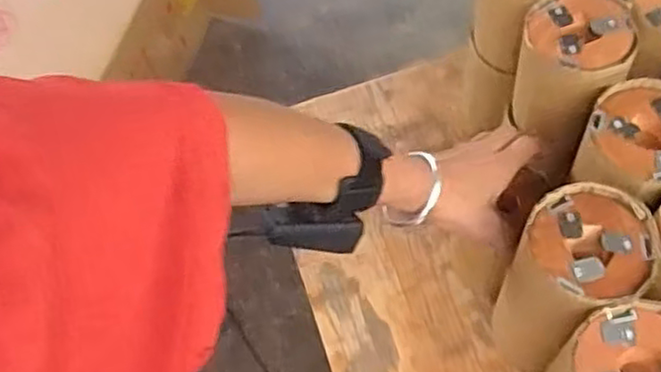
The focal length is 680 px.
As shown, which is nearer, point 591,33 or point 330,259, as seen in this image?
point 591,33

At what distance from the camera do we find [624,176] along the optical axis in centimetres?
47.1

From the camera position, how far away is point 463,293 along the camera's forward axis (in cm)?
66.3

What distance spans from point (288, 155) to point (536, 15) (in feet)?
0.88

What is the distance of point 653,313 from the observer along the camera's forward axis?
16.78 inches

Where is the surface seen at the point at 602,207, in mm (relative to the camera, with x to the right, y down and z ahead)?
(186, 14, 464)

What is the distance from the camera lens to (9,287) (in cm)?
17.1

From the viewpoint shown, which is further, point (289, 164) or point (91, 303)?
point (289, 164)

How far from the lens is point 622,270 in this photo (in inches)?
17.50

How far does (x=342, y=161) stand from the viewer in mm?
419

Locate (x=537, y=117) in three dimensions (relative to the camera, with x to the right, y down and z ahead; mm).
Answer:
(177, -59, 582)

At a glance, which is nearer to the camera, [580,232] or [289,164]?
[289,164]

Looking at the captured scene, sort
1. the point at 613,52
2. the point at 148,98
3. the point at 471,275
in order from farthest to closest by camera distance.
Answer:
the point at 471,275 > the point at 613,52 > the point at 148,98

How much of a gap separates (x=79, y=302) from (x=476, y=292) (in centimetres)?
48.0

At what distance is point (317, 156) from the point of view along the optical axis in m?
0.40

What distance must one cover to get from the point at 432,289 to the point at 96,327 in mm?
465

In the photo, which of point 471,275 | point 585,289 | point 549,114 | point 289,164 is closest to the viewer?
point 289,164

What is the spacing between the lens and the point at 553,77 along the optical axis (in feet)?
1.74

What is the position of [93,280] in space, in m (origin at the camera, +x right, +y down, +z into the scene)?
(-0.086, 0.034, 0.251)

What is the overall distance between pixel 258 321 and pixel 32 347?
0.99m

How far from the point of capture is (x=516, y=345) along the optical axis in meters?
0.63

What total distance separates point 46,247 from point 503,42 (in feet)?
1.71

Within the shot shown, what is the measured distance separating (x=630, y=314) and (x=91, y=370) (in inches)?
13.03
